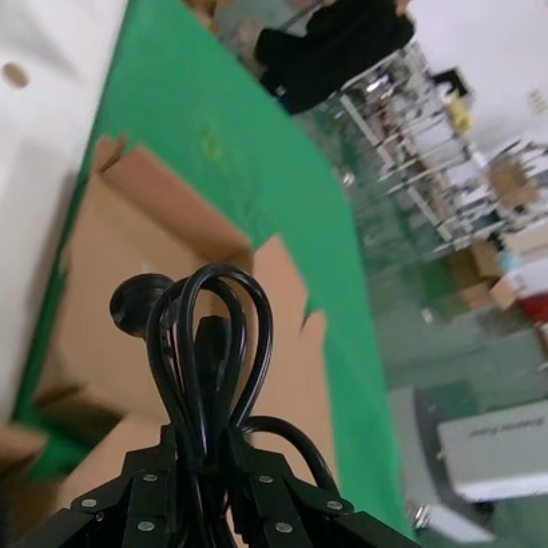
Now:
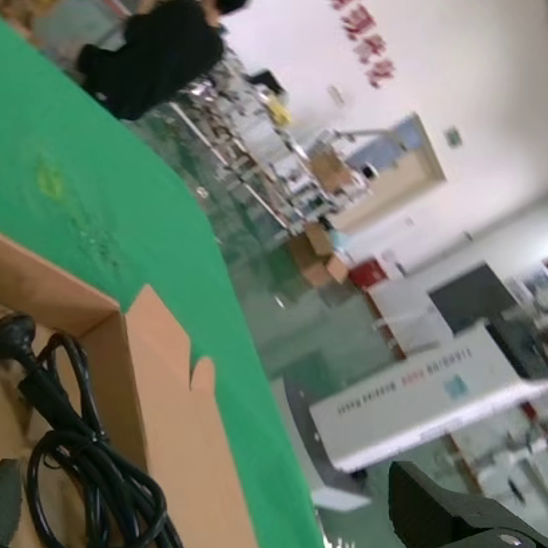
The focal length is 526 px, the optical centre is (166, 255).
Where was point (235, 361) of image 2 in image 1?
[350, 328]
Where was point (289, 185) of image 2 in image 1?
[461, 195]
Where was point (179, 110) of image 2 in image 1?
[349, 105]
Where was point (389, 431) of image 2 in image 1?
[527, 468]
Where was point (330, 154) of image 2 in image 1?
[516, 166]
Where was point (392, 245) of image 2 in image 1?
out of view
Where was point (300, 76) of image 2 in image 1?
[494, 77]
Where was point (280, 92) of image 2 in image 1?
[465, 94]
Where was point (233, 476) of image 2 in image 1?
[326, 412]
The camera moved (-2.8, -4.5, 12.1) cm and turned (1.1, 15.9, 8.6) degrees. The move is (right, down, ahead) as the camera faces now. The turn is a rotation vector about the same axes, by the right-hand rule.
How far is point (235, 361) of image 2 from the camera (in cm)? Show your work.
Match in image 1: (350, 328)
Lens distortion: small
Without the rotation = (350, 328) rotated by (-1.1, -15.9, -8.6) degrees = (207, 318)
Disparity in y = 318 - 361 = -43 px
Pixels from centre = 318 - 255 = 63 px
Depth = (focal length * move down - pixels from centre * move ahead) / disparity = (526 * (-4.5) - 63 * 12.1) / (-43) = (-2367 - 762.3) / (-43) = -3129.3 / (-43) = 72.8 cm
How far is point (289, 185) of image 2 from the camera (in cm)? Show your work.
Match in image 1: (461, 195)
Lens distortion: small
Without the rotation = (461, 195) rotated by (-1.1, -15.9, -8.6) degrees = (281, 182)
Disparity in x = 281 - 289 = -8 px, too small to triangulate
Depth ~ 539.5 cm
